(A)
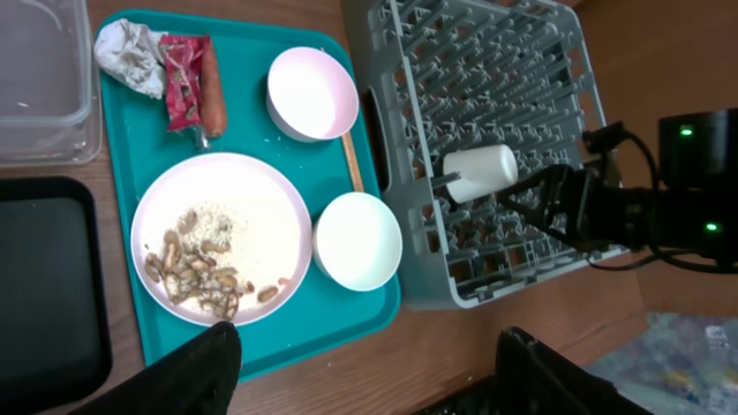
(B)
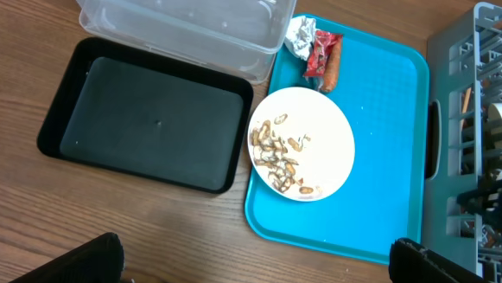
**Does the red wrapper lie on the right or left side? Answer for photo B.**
Right.

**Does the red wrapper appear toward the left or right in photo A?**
Left.

